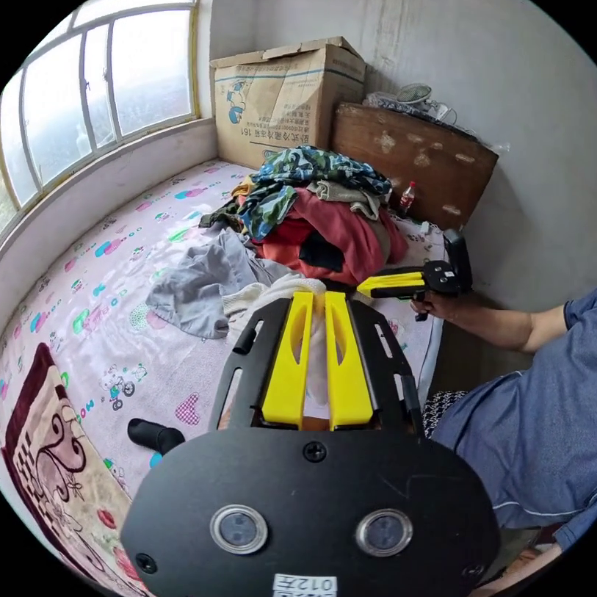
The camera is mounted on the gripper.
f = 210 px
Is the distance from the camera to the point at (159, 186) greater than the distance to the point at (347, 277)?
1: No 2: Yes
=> 2
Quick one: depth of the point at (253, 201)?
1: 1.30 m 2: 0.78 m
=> 2
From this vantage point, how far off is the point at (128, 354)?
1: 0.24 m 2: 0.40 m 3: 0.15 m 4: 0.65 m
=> 4
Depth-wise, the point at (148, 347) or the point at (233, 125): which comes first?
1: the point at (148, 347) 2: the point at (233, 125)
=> 1
